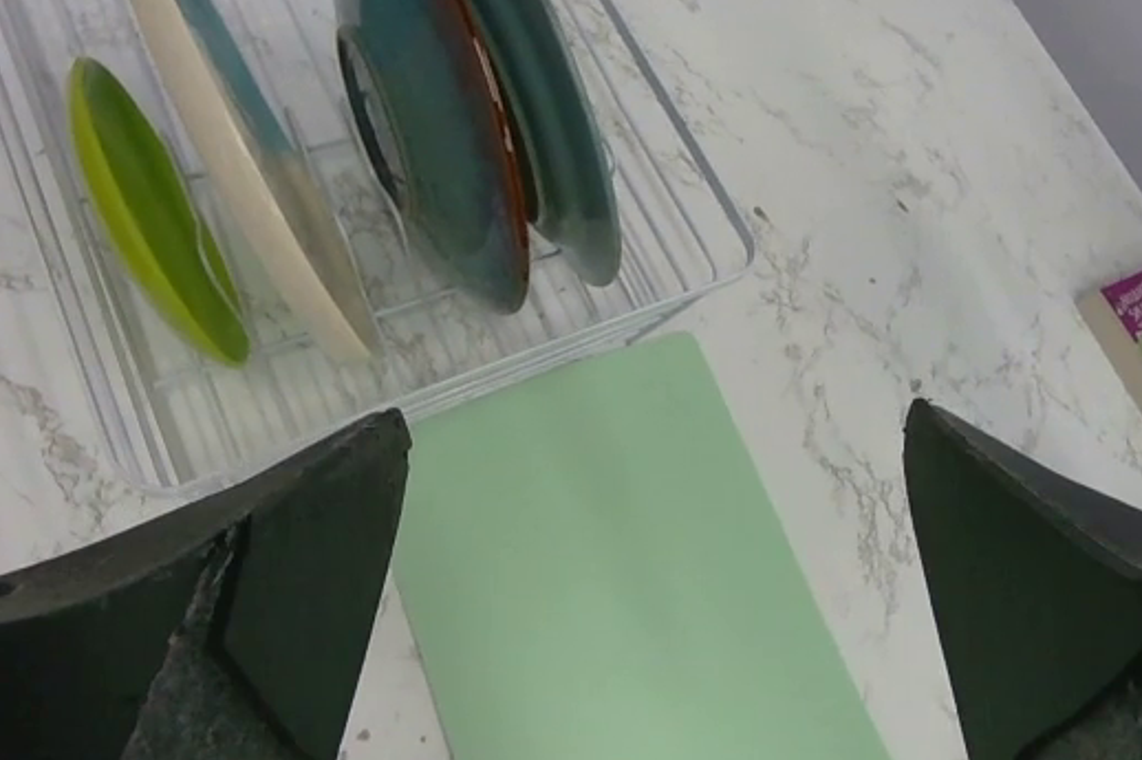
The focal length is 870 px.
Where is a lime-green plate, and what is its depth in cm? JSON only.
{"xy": [159, 236], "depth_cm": 34.2}
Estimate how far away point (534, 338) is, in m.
0.52
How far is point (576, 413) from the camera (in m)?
0.51
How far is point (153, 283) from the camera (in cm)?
33.5
